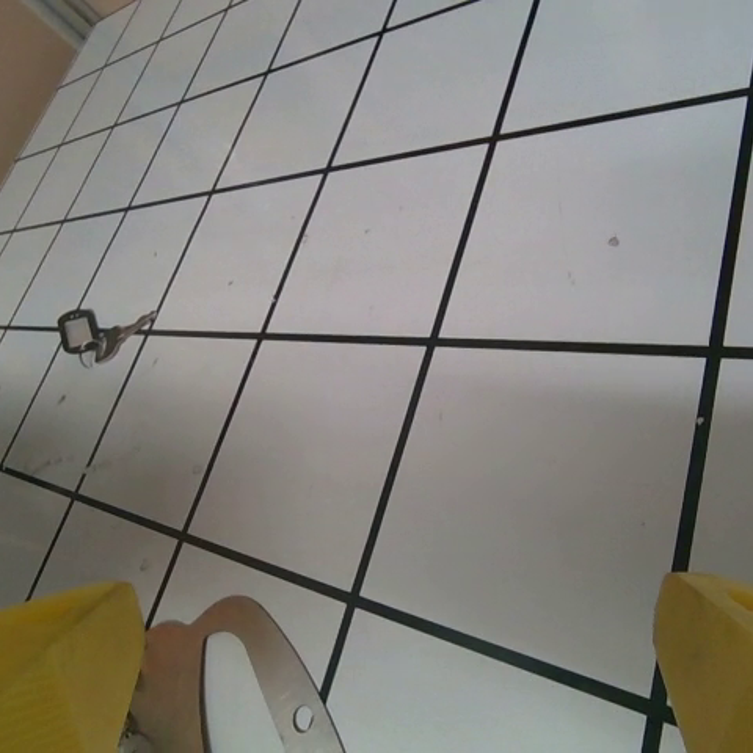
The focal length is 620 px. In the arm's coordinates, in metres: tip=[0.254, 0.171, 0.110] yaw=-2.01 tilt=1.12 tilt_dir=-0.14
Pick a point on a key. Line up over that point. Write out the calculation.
Key: at (112, 338)
Going straight down, the gripper lands at: (593, 680)
Error right in the image ≈ -0.254 m
Error up in the image ≈ 0.210 m
Image right, in the arm's axes = (cos(yaw), sin(yaw)) = (cos(-2.01), sin(-2.01)) = (-0.425, -0.905)
Image up, in the arm's axes = (-sin(yaw), cos(yaw)) = (0.905, -0.425)
Move = error right × image right + error up × image up = -0.254 × (-0.425, -0.905) + 0.210 × (0.905, -0.425) = (0.298, 0.141) m
Goal = tip + move = (0.254, 0.171) + (0.298, 0.141) = (0.552, 0.312) m
Length of the move = √(0.298² + 0.141²) = 0.330 m
Lined up already (within 0.02 m)? 0.330 ≥ 0.02, so no
